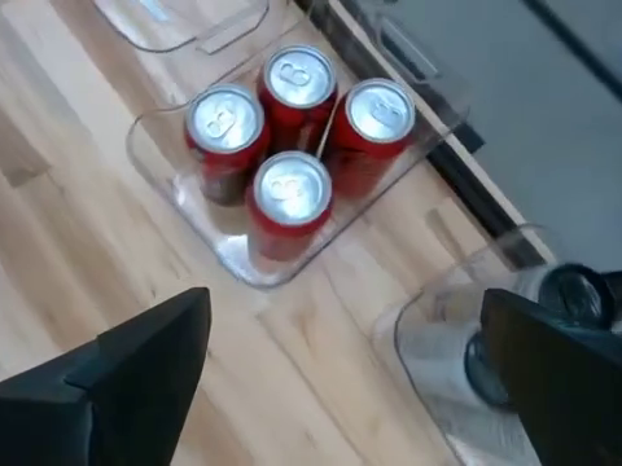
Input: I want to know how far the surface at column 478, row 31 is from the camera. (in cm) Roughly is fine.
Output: It's roughly 156 cm from the lens.
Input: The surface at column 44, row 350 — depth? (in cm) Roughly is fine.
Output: It's 36 cm away.
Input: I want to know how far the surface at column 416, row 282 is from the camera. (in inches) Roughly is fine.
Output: I'd estimate 16 in.
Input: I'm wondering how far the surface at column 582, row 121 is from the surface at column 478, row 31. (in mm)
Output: The distance is about 500 mm.
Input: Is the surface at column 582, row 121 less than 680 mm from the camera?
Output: No
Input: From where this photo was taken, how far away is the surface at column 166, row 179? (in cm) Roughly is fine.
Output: It's 41 cm away.
